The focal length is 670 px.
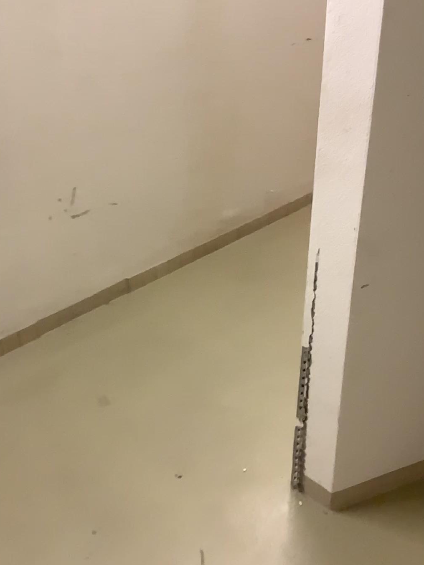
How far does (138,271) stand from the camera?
2.78 meters

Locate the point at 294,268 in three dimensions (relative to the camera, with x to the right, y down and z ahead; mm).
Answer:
(356, -61, 2915)

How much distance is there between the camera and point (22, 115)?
211 cm

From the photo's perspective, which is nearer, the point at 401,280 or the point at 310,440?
the point at 401,280

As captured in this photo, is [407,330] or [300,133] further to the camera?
[300,133]

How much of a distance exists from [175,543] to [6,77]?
1430mm

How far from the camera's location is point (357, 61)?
122 centimetres

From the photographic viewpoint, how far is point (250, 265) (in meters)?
2.94

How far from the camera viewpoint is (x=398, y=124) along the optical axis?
1273 mm

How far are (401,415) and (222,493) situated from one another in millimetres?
514

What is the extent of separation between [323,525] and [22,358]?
46.9 inches

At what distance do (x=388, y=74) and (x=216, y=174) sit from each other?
5.79 feet

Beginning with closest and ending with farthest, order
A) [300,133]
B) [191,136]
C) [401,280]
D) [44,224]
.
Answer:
[401,280], [44,224], [191,136], [300,133]

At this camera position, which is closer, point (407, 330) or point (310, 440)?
point (407, 330)

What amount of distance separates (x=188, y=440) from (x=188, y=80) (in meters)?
1.40

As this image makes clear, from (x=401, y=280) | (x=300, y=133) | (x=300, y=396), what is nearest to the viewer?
(x=401, y=280)

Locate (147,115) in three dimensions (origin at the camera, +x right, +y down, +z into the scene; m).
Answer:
(-0.24, -0.63, 2.52)

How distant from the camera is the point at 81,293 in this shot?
8.47ft

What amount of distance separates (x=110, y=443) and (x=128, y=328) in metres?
0.62

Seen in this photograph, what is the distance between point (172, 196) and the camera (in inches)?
110

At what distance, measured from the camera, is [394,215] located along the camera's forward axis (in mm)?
1375

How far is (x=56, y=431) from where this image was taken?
79.8 inches

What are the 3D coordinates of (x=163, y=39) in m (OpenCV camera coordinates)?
(-0.18, -0.89, 2.44)
